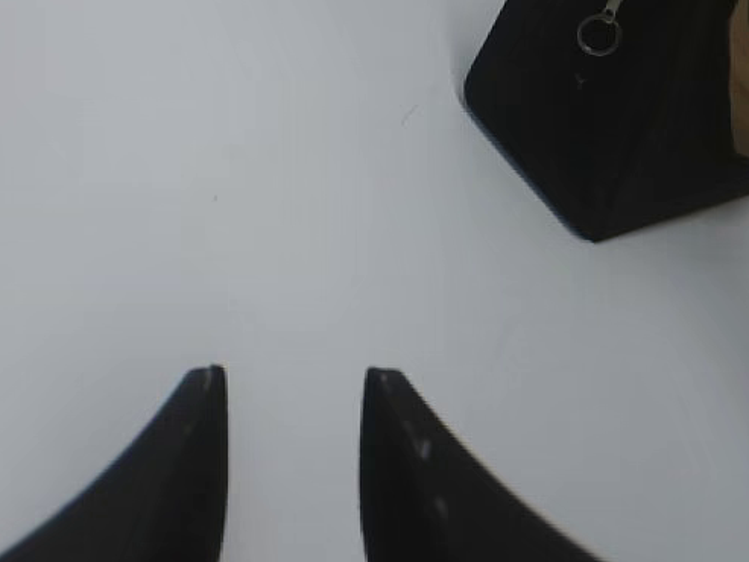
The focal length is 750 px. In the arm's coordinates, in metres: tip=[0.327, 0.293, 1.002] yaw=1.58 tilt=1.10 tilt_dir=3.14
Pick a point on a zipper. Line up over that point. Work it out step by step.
Zipper: at (613, 6)
Where the gripper would land: below the picture
Error right in the picture ≈ 0.184 m
Error up in the picture ≈ 0.319 m
Picture right, in the arm's axes = (cos(yaw), sin(yaw)) = (cos(1.58), sin(1.58)) = (-0.009, 1.000)
Picture up, in the arm's axes = (-sin(yaw), cos(yaw)) = (-1.000, -0.009)
Move = error right × picture right + error up × picture up = 0.184 × (-0.009, 1.000) + 0.319 × (-1.000, -0.009) = (-0.321, 0.181) m
Target = tip + move = (0.327, 0.293) + (-0.321, 0.181) = (0.006, 0.474) m
Length of the move = √((-0.321)² + 0.181²) = 0.369 m
Lined up before moving (within 0.02 m)? 0.369 ≥ 0.02, so no
